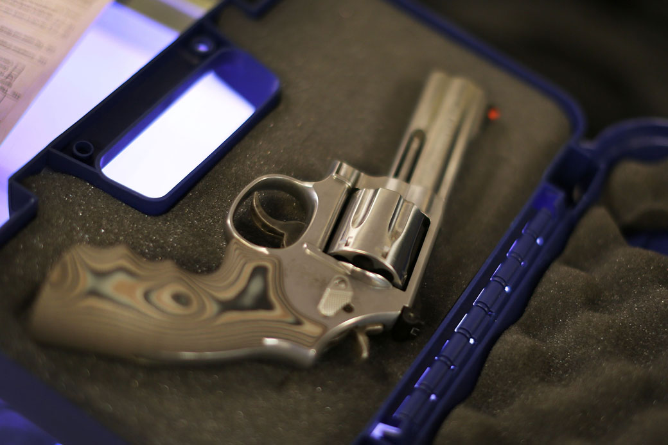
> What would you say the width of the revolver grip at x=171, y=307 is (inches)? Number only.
1.6
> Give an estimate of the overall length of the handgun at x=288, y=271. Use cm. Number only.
21.6
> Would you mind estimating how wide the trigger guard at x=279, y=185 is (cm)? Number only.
4.2
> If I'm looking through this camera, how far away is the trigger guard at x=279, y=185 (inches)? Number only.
18.1
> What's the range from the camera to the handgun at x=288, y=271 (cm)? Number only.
42.3
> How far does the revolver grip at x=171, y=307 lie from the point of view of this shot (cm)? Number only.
40.3
